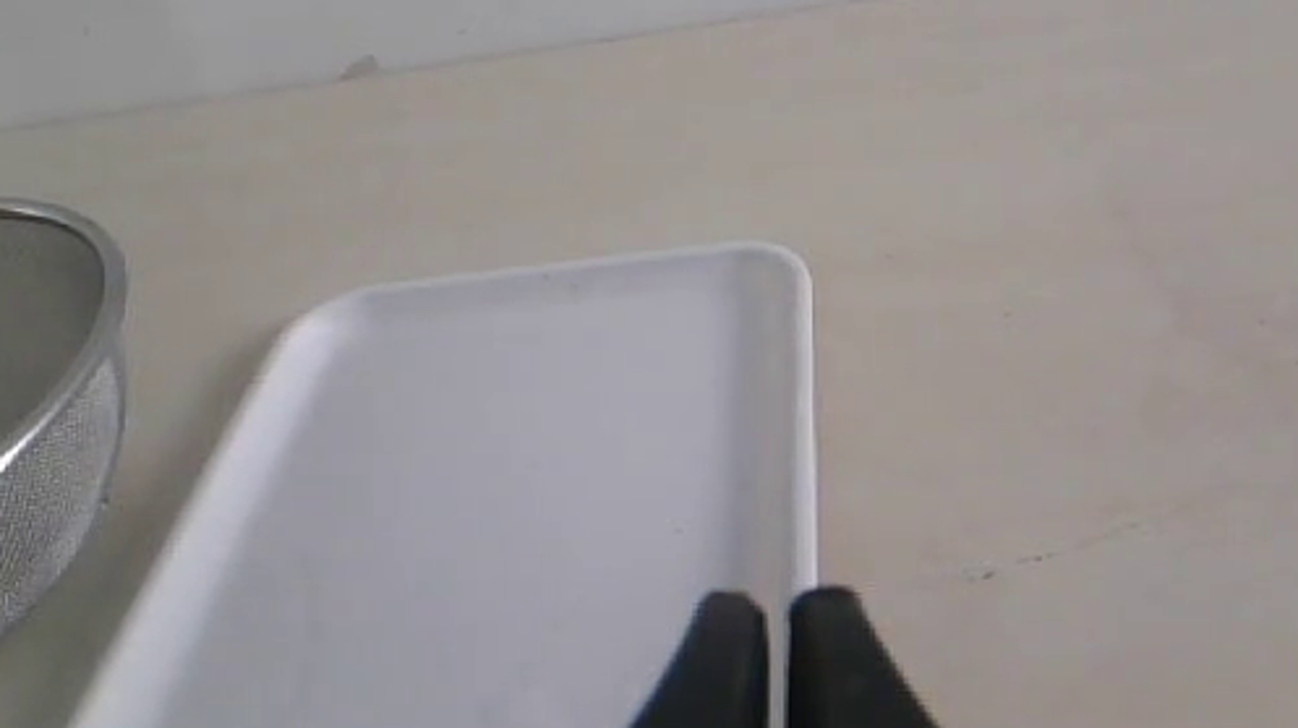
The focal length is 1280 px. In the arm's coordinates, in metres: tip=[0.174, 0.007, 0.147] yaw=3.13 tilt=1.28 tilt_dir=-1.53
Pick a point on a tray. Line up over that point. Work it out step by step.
Tray: pixel (479, 523)
Where the gripper would land: below the picture
Error right in the picture ≈ -0.123 m
Error up in the picture ≈ 0.210 m
Picture right, in the arm's axes = (cos(yaw), sin(yaw)) = (cos(3.13), sin(3.13)) = (-1.000, 0.012)
Picture up, in the arm's axes = (-sin(yaw), cos(yaw)) = (-0.012, -1.000)
Move = error right · picture right + error up · picture up = -0.123 · (-1.000, 0.012) + 0.210 · (-0.012, -1.000) = (0.120, -0.211) m
New position = tip + move = (0.174, 0.007) + (0.120, -0.211) = (0.294, -0.204) m
Distance to move = √(0.120² + (-0.211)²) = 0.243 m
Lined up before the move (within 0.02 m)? 0.243 ≥ 0.02, so no
